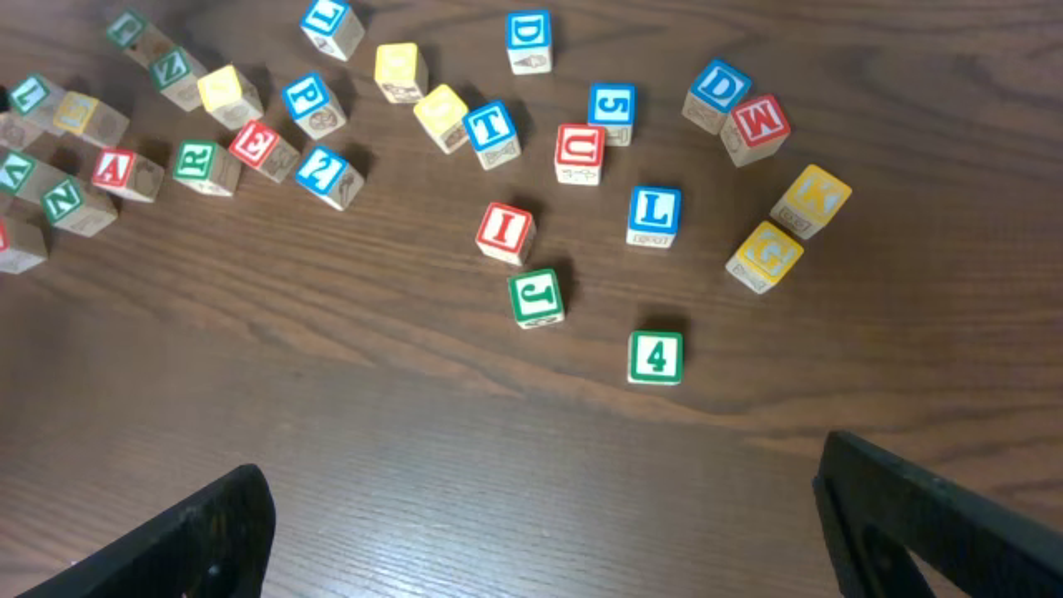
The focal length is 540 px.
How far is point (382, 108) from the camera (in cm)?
41.3
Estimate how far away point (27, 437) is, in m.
0.39
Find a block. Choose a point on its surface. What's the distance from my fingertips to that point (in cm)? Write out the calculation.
Where the fingertips would meet: at (525, 494), depth ≈ 9.5 cm
Block: at (769, 251), depth ≈ 32.7 cm
Ahead = object depth - fingertip depth = 32.7 - 9.5 = 23.2 cm
Right of the fingertips ≈ 14.8 cm
Down from the fingertips ≈ -6.2 cm
Total distance = √(ahead² + right² + down²) = √(23.2² + 14.8² + (-6.2)²) = 28.2 cm
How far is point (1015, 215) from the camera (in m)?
0.34
